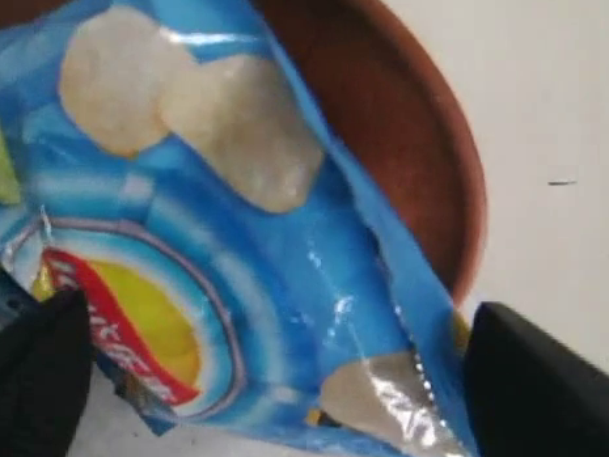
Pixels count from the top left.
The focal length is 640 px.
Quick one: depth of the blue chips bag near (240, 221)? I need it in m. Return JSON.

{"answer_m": 0.102}

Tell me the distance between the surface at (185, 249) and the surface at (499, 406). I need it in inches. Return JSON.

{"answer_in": 2.1}

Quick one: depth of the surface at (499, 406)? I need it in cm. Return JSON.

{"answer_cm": 9.9}

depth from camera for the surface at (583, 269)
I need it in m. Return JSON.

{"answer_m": 0.376}

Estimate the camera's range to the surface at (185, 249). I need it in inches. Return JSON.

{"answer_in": 4.1}

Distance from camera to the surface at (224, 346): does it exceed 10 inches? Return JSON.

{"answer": false}

